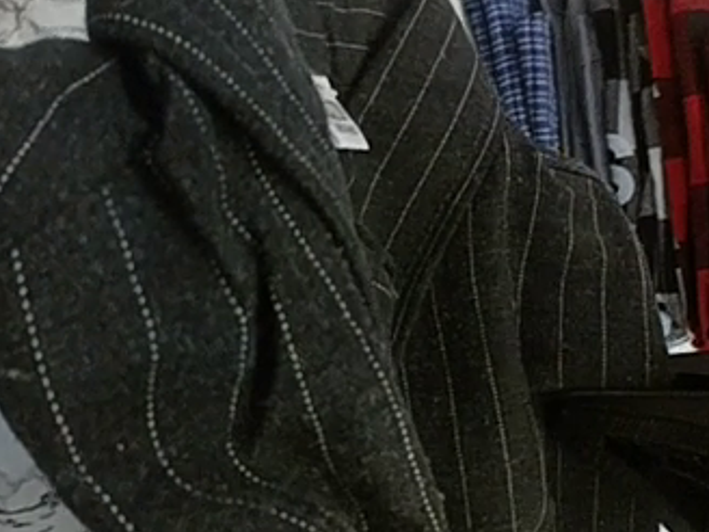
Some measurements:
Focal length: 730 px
Camera distance of point 632,405?
a. 86 millimeters b. 178 millimeters c. 759 millimeters d. 368 millimeters
b

Identify whichever of point 117,251 and point 625,42 lies farther from the camera.
a. point 117,251 b. point 625,42
b

I'm trying to figure out if point 638,104 or point 232,193 is closer to the camera. Which?
a. point 232,193 b. point 638,104
a

Which is closest to the camera between point 215,401 and point 707,163?
a. point 215,401 b. point 707,163
a

Length of the straight line joining point 117,251 and point 632,405?
a. 71 millimeters b. 37 millimeters c. 137 millimeters d. 19 millimeters
c

